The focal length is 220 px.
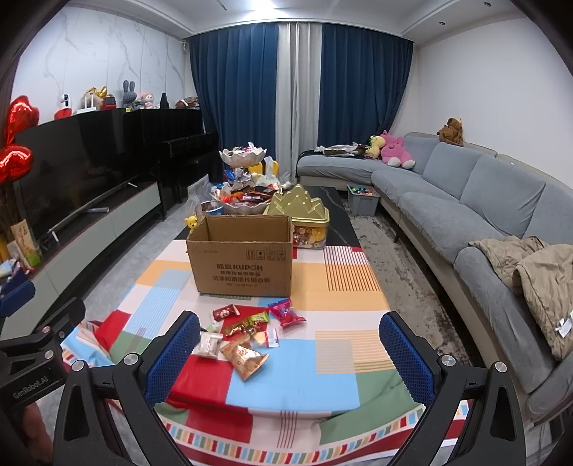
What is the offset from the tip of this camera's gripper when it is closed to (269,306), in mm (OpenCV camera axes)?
(-45, 92, 335)

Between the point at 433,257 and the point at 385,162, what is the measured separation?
1.588m

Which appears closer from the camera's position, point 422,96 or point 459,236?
point 459,236

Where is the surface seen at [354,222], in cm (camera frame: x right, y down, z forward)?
(55.4, -21.1, 182.0)

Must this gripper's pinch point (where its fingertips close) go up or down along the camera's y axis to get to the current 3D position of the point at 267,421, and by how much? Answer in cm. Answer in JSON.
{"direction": "down", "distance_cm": 27.0}

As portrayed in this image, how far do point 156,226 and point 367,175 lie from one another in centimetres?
205.4

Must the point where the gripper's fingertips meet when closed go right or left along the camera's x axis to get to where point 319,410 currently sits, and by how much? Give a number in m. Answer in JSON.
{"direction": "right", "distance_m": 0.047}

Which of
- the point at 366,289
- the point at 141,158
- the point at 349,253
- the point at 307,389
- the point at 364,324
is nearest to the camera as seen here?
the point at 307,389

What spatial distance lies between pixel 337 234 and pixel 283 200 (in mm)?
251

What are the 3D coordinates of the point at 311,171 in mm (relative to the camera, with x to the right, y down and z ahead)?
(213, -734, 2074)

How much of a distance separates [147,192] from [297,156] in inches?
74.12

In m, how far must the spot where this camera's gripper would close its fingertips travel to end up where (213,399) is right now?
0.304

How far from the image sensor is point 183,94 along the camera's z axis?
2.333 meters

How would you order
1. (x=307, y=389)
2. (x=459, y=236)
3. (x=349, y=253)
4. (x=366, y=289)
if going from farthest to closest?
1. (x=459, y=236)
2. (x=349, y=253)
3. (x=366, y=289)
4. (x=307, y=389)

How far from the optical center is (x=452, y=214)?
992 millimetres

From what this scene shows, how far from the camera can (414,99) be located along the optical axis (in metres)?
2.176

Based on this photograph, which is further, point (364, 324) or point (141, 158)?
point (141, 158)

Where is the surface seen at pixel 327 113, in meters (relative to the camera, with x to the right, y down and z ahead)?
(0.486, -1.717, 2.438)

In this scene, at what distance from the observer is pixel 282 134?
256.8 centimetres

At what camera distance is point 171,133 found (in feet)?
6.345

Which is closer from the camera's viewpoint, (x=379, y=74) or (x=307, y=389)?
(x=307, y=389)

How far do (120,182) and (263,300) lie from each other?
185.8 cm

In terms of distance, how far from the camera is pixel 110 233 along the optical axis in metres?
1.150

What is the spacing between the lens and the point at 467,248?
29.17 inches

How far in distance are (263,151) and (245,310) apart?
0.625 meters

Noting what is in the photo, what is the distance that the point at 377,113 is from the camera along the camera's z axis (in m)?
2.354

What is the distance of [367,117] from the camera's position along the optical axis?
7.915 feet
